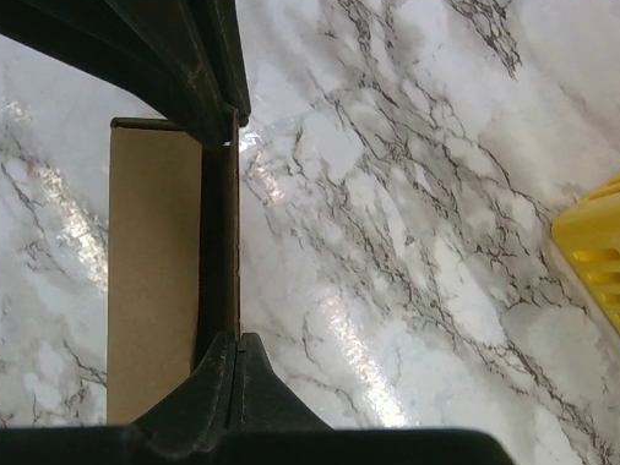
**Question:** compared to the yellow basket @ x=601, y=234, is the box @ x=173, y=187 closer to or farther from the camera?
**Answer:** Closer.

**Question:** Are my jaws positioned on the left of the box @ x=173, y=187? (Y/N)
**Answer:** N.

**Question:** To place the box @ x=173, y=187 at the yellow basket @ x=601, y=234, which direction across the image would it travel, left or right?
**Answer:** Right.

